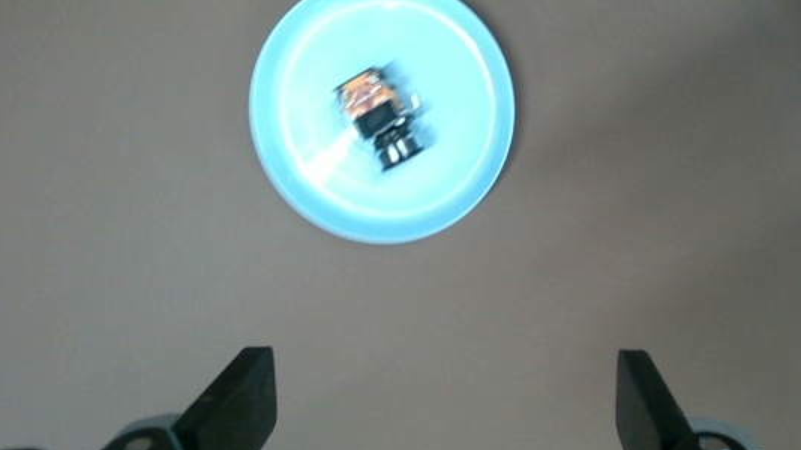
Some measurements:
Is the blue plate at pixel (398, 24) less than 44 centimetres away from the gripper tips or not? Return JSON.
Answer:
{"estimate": true}
